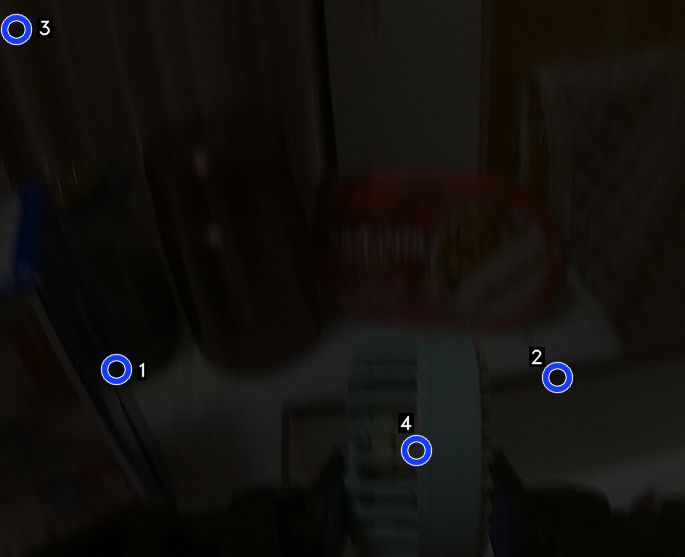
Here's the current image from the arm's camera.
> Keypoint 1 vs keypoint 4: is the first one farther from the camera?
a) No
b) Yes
b)
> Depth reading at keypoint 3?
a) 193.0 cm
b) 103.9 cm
b)
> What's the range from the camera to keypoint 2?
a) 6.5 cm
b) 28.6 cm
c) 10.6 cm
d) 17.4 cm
b)
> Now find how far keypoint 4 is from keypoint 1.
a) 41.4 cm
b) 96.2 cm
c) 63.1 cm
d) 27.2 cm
d)
